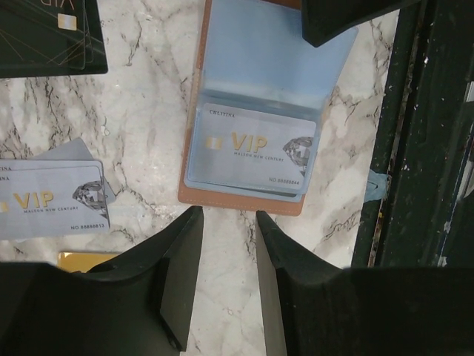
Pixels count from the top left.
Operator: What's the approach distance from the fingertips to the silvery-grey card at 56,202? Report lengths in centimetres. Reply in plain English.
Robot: Roughly 4.6 cm ahead of the tips.
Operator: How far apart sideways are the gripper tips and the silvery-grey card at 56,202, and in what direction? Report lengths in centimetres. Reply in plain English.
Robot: Looks like 13.1 cm left.
